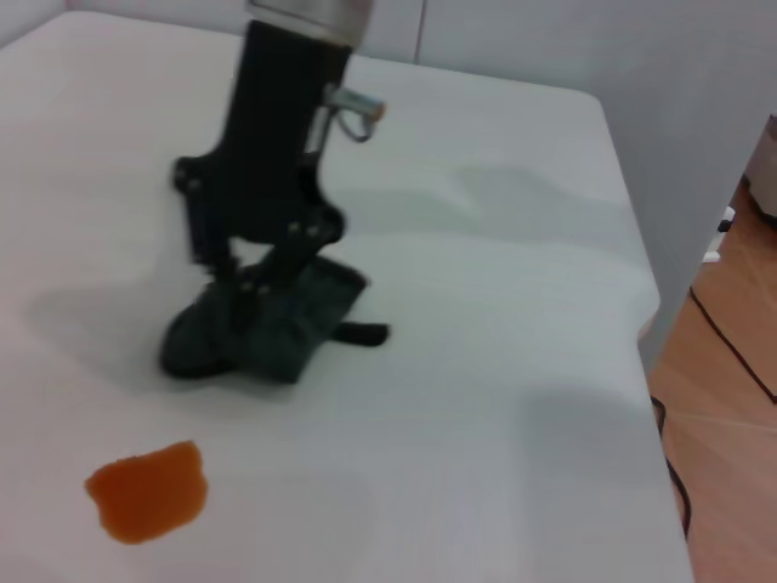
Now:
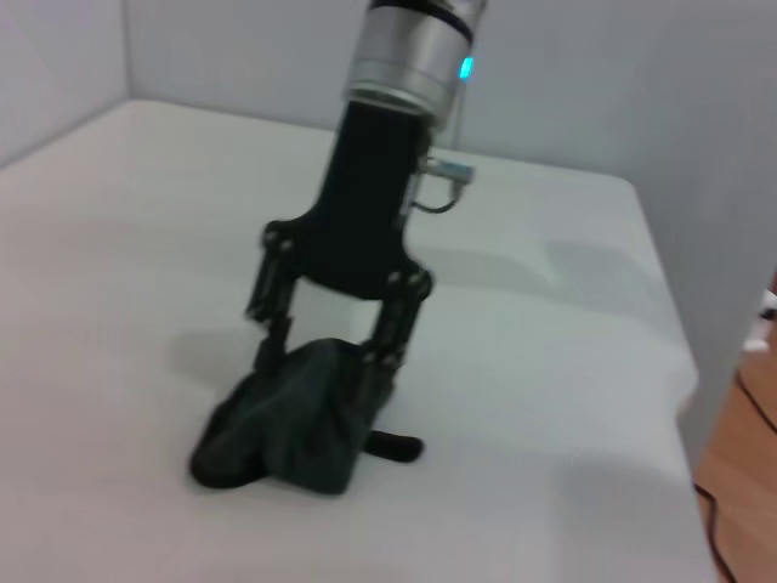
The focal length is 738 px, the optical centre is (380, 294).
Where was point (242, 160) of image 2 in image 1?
[189, 75]
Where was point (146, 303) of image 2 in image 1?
[91, 233]
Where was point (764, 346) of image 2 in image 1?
[717, 257]
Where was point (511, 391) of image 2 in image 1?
[475, 320]
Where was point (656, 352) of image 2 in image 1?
[619, 276]
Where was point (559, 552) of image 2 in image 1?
[523, 482]
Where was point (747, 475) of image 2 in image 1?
[696, 383]
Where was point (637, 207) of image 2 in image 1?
[602, 123]
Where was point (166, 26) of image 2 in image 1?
out of view
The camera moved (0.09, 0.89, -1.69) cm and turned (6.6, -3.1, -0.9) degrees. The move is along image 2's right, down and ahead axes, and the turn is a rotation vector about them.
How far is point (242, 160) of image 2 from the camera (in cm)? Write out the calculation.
Same point in image 1: (189, 75)
Lens distortion: small
Without the rotation = (189, 75) rotated by (-6.6, 3.1, 0.9) degrees = (238, 164)
Parallax in x = 238 − 242 = -4 px, too small to triangulate
Depth ≈ 76.5 cm
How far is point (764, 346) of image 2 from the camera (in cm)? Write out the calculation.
Same point in image 1: (717, 257)
Lens distortion: small
Without the rotation = (717, 257) rotated by (-6.6, 3.1, 0.9) degrees = (767, 348)
Parallax in x = 767 − 764 = 3 px, too small to triangulate
Depth ≈ 206.5 cm
